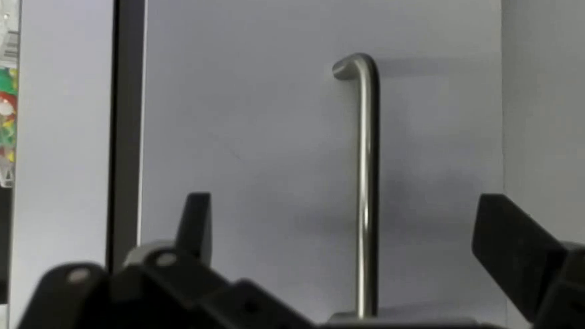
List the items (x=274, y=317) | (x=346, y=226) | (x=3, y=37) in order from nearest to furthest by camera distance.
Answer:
1. (x=274, y=317)
2. (x=346, y=226)
3. (x=3, y=37)

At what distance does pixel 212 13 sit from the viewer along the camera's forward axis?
0.186m

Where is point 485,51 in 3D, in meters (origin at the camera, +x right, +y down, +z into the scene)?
(0.082, -0.049, 0.218)

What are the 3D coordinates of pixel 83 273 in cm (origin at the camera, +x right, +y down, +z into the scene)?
(-4.6, 2.4, 10.4)

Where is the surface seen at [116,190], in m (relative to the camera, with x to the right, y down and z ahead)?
(-0.074, 0.011, 0.202)

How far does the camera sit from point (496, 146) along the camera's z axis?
0.218 m

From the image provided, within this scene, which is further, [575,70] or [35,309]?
[575,70]

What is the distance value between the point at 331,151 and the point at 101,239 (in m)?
0.101

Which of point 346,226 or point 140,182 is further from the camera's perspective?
point 346,226

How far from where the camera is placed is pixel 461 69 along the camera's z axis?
0.215 metres

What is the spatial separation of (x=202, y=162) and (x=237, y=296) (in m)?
0.096

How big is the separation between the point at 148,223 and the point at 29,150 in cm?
6.3

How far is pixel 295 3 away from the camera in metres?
0.195

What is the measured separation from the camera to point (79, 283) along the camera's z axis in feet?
0.331

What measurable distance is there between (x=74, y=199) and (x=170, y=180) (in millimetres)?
49

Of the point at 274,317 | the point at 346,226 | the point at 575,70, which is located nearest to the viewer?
the point at 274,317

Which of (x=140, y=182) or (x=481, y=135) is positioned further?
(x=481, y=135)

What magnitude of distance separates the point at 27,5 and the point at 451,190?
0.633 feet

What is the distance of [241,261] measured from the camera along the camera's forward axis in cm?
18.7

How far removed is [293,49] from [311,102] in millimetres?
22

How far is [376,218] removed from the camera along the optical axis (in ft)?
0.557

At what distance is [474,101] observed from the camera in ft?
0.708

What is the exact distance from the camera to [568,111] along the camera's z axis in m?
0.298
